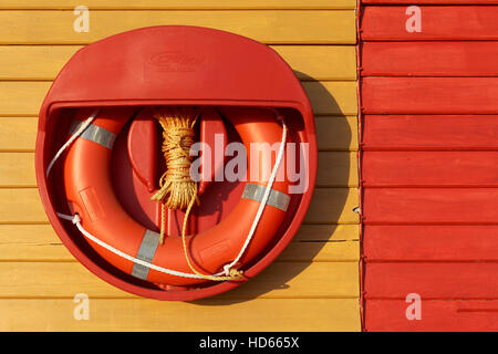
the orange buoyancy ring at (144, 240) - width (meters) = 0.74
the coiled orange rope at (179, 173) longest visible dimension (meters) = 0.56
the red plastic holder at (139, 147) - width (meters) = 0.91
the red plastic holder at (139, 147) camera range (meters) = 2.09
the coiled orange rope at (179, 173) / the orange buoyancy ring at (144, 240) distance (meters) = 0.26
